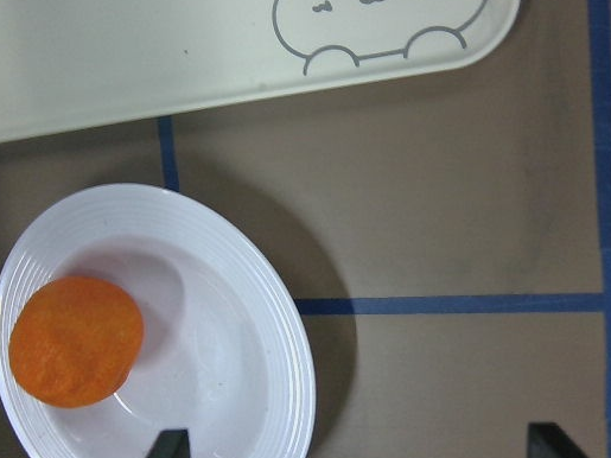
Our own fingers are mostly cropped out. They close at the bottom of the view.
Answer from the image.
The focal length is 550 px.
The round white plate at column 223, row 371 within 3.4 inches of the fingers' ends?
No
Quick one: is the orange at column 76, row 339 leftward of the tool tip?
Yes
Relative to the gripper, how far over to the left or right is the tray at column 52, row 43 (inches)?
Left: 7.1 inches
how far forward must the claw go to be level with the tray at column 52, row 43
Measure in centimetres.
20.9 centimetres
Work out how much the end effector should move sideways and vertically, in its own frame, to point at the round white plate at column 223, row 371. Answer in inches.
Left: 2.7 inches, down: 1.8 inches
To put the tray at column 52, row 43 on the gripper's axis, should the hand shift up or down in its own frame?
Up
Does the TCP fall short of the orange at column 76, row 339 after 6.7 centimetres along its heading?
Yes
